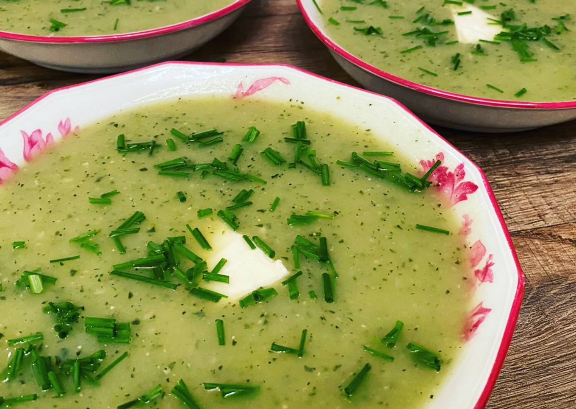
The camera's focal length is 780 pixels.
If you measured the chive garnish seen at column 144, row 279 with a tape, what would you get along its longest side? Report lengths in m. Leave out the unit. 0.025
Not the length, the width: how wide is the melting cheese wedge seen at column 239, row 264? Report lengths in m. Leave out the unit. 0.022
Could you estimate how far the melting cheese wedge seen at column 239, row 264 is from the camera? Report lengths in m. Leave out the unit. 0.291
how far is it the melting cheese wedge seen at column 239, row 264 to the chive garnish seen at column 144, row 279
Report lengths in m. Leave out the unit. 0.035
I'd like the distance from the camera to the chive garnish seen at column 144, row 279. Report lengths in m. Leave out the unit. 0.283
